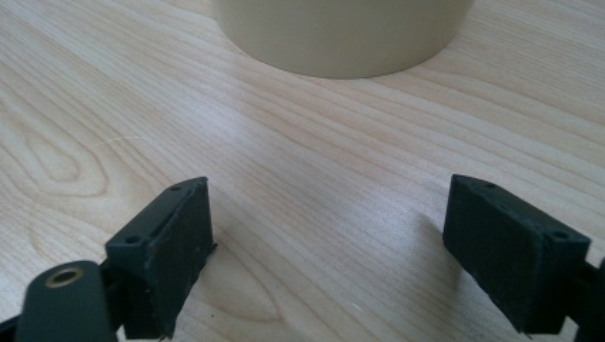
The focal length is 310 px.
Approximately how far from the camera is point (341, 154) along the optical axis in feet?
0.40

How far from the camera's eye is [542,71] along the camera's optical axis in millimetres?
142

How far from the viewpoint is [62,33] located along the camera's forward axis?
6.11 inches

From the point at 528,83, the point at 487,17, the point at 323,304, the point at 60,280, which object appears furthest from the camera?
the point at 487,17

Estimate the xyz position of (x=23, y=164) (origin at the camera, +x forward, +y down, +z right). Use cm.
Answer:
(11.8, -0.2, -10.7)

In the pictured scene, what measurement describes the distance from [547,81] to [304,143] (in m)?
0.12

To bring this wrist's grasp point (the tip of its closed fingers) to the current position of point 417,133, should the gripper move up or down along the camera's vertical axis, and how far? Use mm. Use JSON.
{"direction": "up", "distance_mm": 22}

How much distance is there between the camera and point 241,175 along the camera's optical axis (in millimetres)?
116

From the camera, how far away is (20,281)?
0.10 meters

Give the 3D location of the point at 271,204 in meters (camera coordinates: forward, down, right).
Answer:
(0.111, 0.012, -0.011)

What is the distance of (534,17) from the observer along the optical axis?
16.1 cm

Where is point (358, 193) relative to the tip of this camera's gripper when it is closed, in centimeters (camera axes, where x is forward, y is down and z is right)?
(0.1, 0.2, 1.2)

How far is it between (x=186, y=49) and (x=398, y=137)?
4.26 inches

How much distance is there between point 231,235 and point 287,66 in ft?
0.26

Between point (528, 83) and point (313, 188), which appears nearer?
point (313, 188)

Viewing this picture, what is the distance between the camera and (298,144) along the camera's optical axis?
123 millimetres

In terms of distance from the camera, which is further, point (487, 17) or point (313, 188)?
point (487, 17)

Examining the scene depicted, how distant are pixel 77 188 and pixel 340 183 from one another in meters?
0.10

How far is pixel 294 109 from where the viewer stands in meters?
0.13

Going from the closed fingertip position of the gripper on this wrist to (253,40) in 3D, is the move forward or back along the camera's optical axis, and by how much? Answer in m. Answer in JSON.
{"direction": "forward", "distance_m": 0.025}

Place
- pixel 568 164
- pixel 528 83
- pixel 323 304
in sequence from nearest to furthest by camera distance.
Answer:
pixel 323 304 → pixel 568 164 → pixel 528 83

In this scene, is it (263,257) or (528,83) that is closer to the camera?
(263,257)

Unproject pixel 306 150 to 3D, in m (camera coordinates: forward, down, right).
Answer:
(0.122, -0.008, 0.002)

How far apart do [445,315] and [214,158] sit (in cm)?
9.5

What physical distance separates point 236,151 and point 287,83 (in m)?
0.04

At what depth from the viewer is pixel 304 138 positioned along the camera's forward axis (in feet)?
0.41

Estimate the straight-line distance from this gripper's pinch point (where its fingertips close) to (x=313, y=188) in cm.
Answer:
0.5
